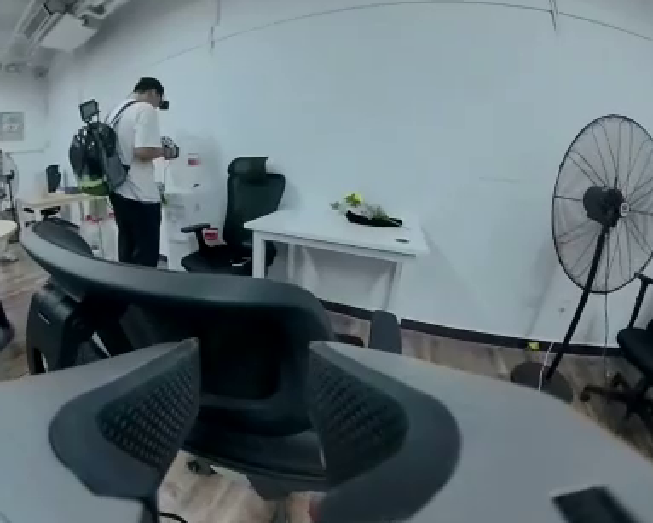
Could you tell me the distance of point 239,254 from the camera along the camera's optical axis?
180.8 cm

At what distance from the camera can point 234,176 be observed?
1.84 m

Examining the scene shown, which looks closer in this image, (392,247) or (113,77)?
(392,247)

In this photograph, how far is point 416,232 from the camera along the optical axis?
150.0 centimetres

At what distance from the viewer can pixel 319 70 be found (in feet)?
5.07

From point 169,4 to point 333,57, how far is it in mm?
1995

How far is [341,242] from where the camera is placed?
4.248 feet

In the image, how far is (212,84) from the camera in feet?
5.73

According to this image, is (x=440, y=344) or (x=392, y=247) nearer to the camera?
(x=392, y=247)

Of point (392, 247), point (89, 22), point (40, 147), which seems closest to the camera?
point (392, 247)

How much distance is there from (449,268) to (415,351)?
593 mm

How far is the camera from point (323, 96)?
160.0 centimetres

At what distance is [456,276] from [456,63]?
134.9cm

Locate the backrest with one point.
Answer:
[159,278]

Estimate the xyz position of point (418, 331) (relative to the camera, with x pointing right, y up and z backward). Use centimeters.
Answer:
(69.8, -52.6, -202.7)

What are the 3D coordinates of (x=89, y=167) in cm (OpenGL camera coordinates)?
(-126.8, 48.3, -97.3)

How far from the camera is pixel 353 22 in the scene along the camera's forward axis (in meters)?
1.38

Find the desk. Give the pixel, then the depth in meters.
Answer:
(367, 230), 1.450 meters

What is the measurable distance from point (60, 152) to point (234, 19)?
13.045 feet
